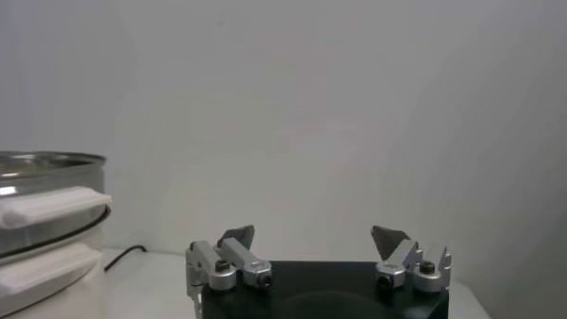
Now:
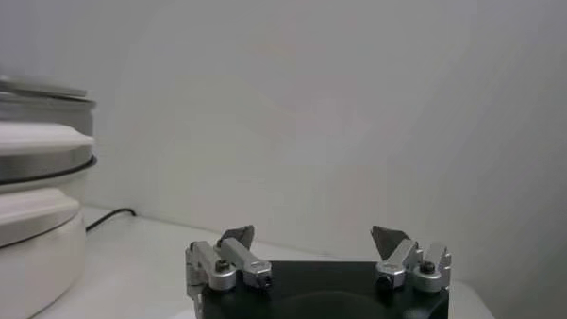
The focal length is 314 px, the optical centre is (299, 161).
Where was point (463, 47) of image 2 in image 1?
[433, 68]
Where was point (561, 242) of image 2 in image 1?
[545, 237]
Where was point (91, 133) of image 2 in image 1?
[103, 188]
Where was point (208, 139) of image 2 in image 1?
[208, 173]
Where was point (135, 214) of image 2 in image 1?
[145, 250]
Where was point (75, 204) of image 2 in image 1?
[99, 255]
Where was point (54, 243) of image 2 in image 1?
[81, 291]
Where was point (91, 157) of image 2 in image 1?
[106, 207]
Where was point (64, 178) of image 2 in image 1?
[86, 232]
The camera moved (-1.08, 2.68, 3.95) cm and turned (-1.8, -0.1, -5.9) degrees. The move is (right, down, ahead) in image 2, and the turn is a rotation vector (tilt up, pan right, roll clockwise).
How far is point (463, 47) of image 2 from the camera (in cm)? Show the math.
In image 1: (433, 68)
Lens distortion: small
Without the rotation = (433, 68) rotated by (1.8, 0.1, 5.9) degrees = (444, 72)
Disparity in y = 72 - 47 = 25 px
Pixels from centre = 72 - 161 = -89 px
Depth = (focal length · move down - pixels from centre · move ahead) / disparity = (314 · 2.68 - (-89) · 3.95) / 25 = (841.52 - (-351.55)) / 25 = 1193.07 / 25 = 47.7 cm
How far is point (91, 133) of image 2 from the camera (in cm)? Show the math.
In image 1: (103, 188)
Lens distortion: small
Without the rotation = (103, 188) rotated by (1.8, 0.1, 5.9) degrees = (103, 158)
Disparity in y = 158 - 133 = 25 px
Pixels from centre = 158 - 161 = -3 px
Depth = (focal length · move down - pixels from centre · move ahead) / disparity = (314 · 2.68 - (-3) · 3.95) / 25 = (841.52 - (-11.85)) / 25 = 853.37 / 25 = 34.1 cm
